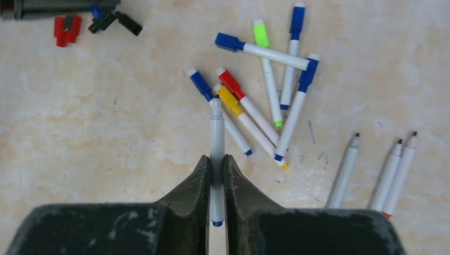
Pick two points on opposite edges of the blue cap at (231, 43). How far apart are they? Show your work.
Real span: about 3.1 cm
Edges: (216, 38), (243, 47)
Span in the image = sqrt((243 - 216)^2 + (47 - 38)^2) = 28 px
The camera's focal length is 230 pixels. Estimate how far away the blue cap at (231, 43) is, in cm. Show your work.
Distance from the camera = focal length * real span / span in the image = 230 * 3.1 / 28 = 25.5 cm
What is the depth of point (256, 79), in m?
0.247
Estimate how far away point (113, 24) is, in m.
0.276
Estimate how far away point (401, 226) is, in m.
0.221
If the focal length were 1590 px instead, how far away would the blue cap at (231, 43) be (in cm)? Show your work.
Distance from the camera = focal length * real span / span in the image = 1590 * 3.1 / 28 = 176.0 cm
